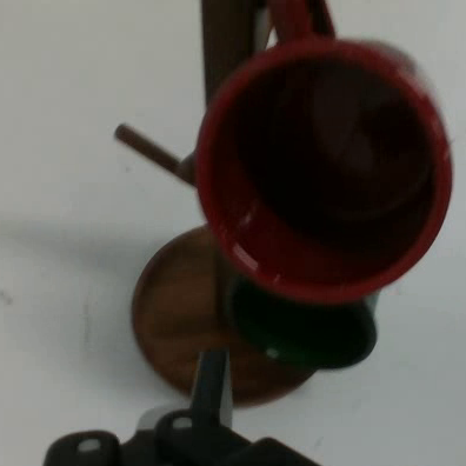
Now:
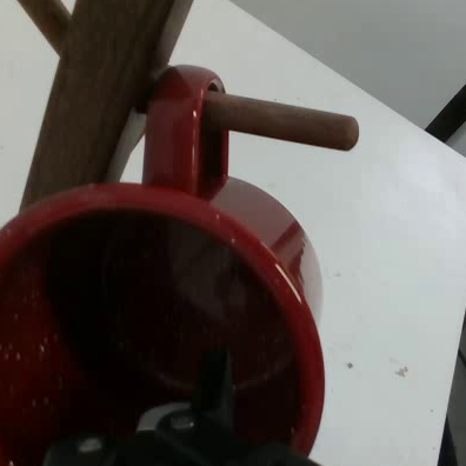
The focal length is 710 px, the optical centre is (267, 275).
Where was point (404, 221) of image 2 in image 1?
out of view
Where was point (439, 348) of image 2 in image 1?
out of view
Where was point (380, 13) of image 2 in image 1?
out of view
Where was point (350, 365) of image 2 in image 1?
out of view
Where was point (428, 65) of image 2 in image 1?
out of view
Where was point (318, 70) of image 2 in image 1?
out of view
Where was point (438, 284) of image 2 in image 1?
out of view
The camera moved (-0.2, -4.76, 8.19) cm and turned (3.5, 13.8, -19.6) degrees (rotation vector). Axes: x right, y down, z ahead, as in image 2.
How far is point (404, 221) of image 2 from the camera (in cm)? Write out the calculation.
In image 1: out of view, so can't triangulate
Estimated depth ≈ 63.6 cm
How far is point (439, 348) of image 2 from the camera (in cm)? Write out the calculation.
In image 1: out of view, so can't triangulate
Estimated depth ≈ 57.6 cm
